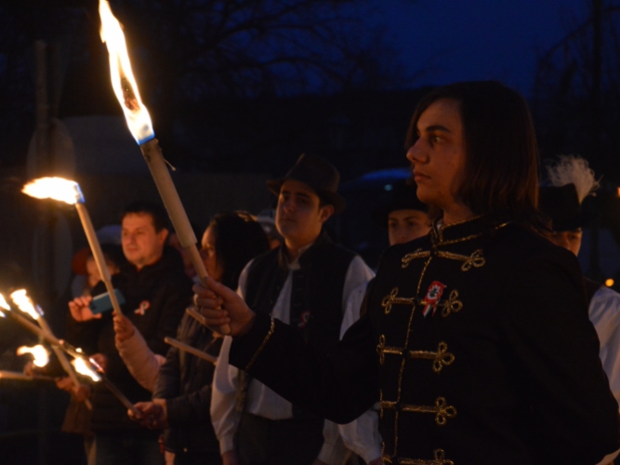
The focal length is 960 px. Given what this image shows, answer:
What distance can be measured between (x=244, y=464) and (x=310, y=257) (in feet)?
3.47

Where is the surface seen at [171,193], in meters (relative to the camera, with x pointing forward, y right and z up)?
(2.16, -0.31, 0.09)

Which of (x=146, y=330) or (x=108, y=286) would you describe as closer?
(x=108, y=286)

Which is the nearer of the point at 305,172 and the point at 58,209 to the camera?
the point at 305,172

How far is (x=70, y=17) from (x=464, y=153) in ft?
50.2

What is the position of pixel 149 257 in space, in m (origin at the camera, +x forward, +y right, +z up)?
(6.01, -1.00, -0.15)

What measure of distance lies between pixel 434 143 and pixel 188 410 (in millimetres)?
2943

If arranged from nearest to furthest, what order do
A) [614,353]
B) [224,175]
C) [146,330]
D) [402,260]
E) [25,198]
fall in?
[402,260] → [614,353] → [146,330] → [25,198] → [224,175]

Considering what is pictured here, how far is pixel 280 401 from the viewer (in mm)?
4530

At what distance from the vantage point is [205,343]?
17.3 ft

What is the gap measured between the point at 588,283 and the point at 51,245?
4122mm

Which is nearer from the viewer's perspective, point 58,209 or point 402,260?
point 402,260

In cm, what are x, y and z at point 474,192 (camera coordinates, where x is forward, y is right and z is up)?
(258, 44, 11)

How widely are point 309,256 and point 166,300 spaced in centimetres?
137

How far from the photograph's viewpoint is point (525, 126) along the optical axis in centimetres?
258

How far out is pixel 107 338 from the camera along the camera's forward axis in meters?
5.92

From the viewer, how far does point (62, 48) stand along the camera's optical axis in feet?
23.1

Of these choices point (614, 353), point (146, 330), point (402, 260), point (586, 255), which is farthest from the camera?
point (586, 255)

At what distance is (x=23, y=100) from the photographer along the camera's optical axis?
16.0 metres

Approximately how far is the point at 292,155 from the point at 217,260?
19.4 meters

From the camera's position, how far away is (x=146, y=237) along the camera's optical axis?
6033mm

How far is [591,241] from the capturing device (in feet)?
60.9

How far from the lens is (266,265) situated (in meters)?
5.03
